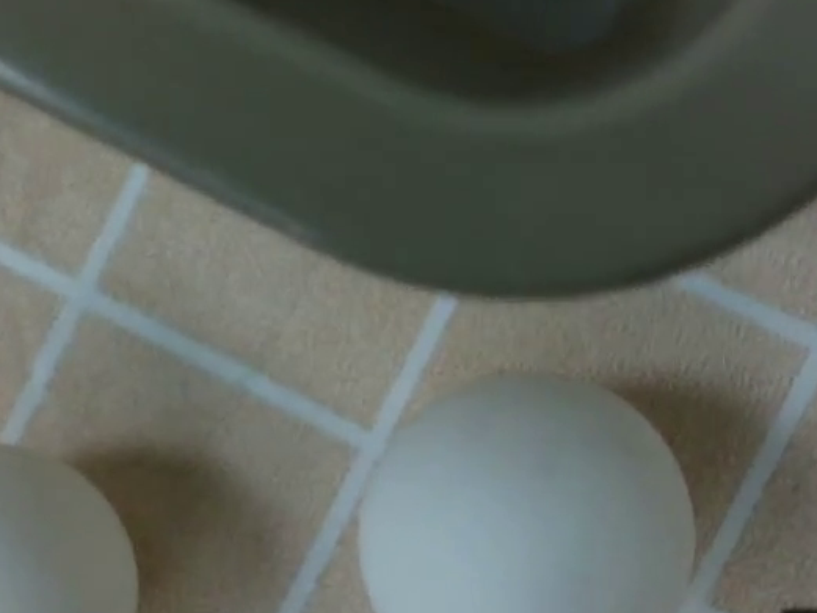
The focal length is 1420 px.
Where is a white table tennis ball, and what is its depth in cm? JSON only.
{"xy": [527, 504], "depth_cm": 15.7}
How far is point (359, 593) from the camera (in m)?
0.194
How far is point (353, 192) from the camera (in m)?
0.106
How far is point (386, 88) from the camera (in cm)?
10.6
